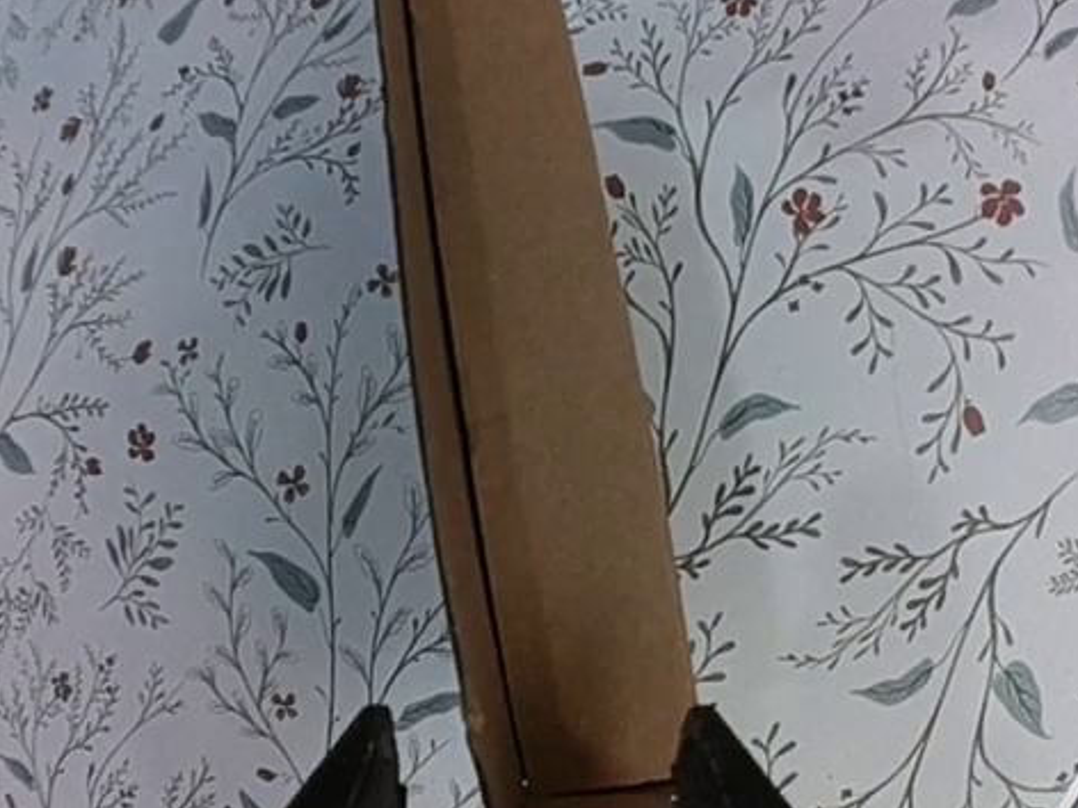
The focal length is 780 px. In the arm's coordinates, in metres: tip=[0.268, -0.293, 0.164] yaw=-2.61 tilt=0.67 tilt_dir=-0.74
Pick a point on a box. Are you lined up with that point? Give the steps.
Box: pixel (556, 560)
Where the gripper would land if lowered vertically: (575, 700)
Error right in the image ≈ -0.004 m
Error up in the image ≈ 0.023 m
Image right, in the arm's axes = (cos(yaw), sin(yaw)) = (cos(-2.61), sin(-2.61)) = (-0.862, -0.507)
Image up, in the arm's axes = (-sin(yaw), cos(yaw)) = (0.507, -0.862)
Move = error right * image right + error up * image up = -0.004 * (-0.862, -0.507) + 0.023 * (0.507, -0.862) = (0.015, -0.018) m
Target = tip + move = (0.268, -0.293) + (0.015, -0.018) = (0.283, -0.311) m
Distance to move = sqrt(0.015^2 + (-0.018)^2) = 0.023 m
Lined up (within 0.02 m)? 0.023 >= 0.02, so no
